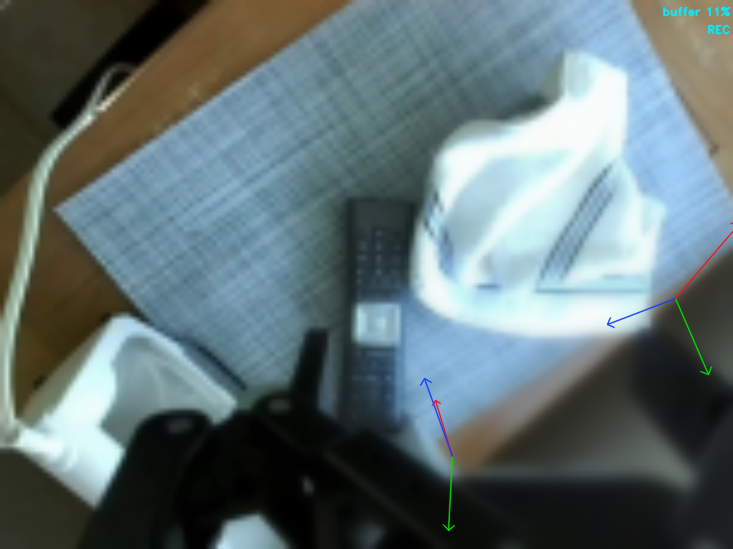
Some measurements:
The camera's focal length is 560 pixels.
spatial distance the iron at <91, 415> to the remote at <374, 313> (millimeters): 204
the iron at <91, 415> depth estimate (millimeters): 357
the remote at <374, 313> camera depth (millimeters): 433
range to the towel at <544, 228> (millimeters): 407
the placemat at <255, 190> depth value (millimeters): 435
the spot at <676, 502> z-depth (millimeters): 86
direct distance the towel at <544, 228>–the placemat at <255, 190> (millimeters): 220
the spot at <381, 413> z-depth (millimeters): 447
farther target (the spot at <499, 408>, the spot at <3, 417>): spot at <499, 408>
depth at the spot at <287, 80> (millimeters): 420
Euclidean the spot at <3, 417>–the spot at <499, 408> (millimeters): 361
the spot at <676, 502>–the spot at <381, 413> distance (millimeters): 371
